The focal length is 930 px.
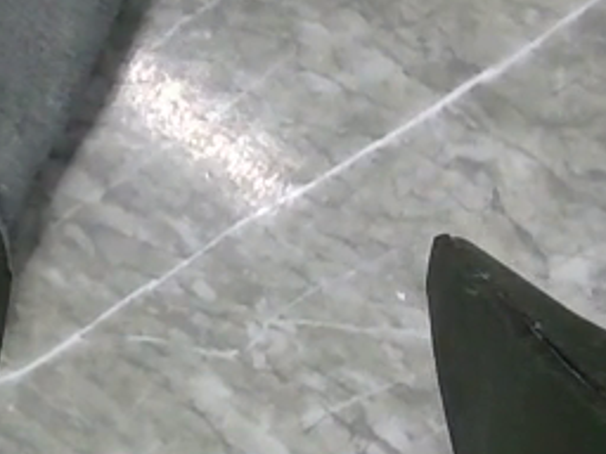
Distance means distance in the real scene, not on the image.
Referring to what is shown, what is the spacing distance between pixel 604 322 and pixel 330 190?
100 mm

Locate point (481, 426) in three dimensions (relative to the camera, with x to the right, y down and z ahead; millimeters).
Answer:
(22, 24, 119)

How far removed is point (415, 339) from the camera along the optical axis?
0.333m

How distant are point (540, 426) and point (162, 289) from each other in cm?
27.4

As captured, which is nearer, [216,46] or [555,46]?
[555,46]

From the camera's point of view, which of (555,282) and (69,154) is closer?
(555,282)

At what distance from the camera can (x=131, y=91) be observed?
346mm

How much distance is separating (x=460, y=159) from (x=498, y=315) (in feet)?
0.692

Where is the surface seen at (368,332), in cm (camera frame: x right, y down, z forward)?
(2.3, 3.7, 33.7)

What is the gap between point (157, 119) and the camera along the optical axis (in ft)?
1.134

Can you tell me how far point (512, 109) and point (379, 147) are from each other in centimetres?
4.6

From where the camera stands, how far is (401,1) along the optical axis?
0.311 meters

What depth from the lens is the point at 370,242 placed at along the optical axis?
0.330 metres

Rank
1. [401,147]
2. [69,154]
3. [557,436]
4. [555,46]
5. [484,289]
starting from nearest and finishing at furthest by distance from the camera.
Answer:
[557,436]
[484,289]
[555,46]
[401,147]
[69,154]

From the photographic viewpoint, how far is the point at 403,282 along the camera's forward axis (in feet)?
1.082

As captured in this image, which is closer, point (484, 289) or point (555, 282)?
point (484, 289)

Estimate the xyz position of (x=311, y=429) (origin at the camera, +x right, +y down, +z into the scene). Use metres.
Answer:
(0.003, 0.074, 0.351)

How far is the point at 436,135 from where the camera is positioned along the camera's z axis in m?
0.316

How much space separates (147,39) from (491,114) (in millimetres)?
128

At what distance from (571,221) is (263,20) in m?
0.125

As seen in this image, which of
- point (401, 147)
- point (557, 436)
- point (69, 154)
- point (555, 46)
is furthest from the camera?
point (69, 154)

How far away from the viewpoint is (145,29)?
34.0cm

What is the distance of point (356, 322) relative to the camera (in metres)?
0.338
